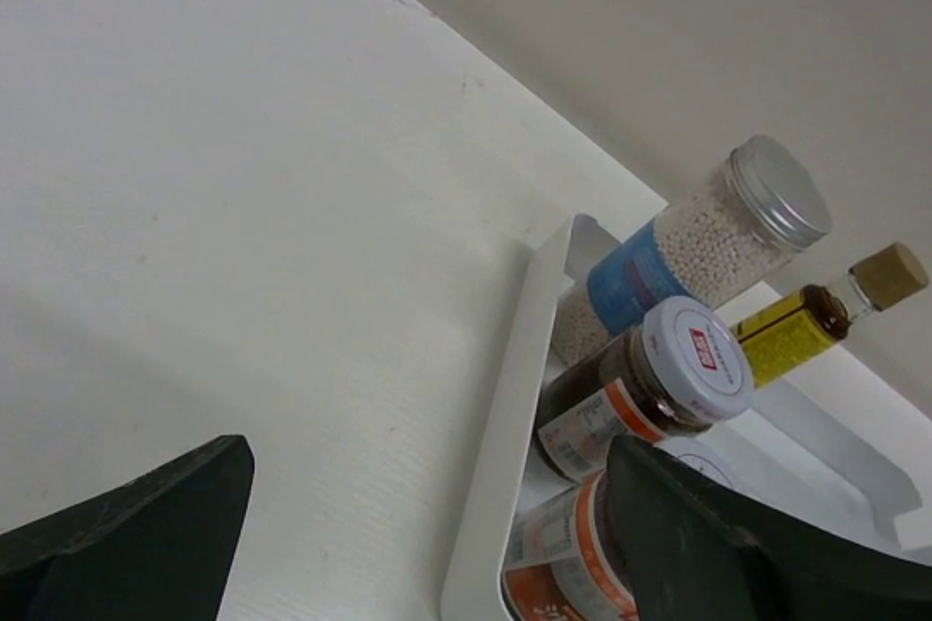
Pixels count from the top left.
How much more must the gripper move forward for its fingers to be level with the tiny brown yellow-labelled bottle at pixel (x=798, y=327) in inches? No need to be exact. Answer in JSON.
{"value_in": 7}

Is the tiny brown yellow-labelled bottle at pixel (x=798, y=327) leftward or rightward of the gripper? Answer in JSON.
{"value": "right"}

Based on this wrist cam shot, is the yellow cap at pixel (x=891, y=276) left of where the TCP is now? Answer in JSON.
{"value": false}

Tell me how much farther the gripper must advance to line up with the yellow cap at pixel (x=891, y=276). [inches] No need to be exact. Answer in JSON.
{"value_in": 7}

